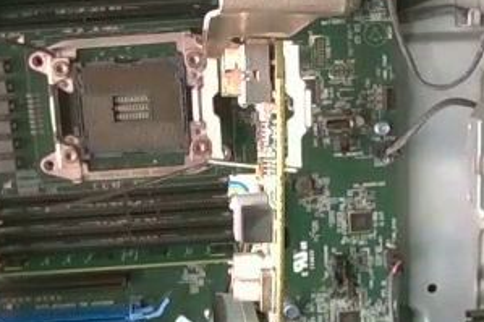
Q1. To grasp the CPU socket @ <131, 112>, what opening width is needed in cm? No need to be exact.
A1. Approx. 9 cm

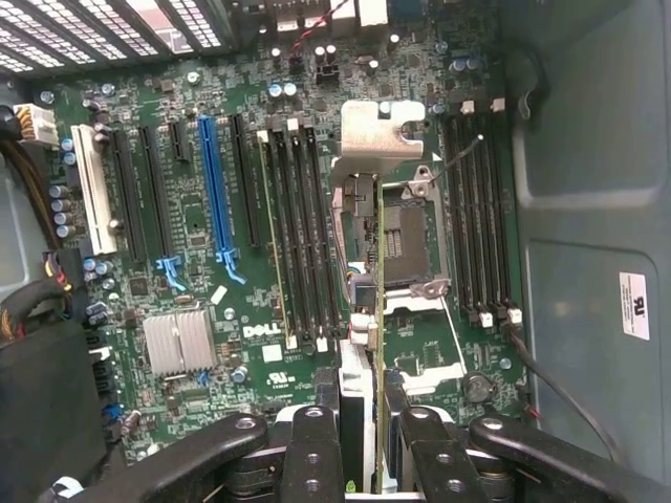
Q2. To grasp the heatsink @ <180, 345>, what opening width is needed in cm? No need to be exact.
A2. Approx. 4 cm

